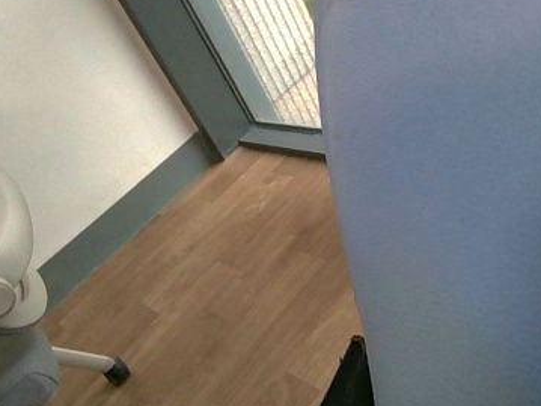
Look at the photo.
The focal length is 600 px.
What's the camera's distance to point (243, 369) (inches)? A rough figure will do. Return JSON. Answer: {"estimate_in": 42}
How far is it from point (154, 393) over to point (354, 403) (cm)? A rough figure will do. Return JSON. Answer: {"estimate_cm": 112}
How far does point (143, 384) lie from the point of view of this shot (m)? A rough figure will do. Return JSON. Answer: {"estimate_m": 1.15}
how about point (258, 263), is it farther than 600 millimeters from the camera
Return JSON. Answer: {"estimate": true}
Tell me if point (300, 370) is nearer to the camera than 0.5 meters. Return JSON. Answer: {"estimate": false}
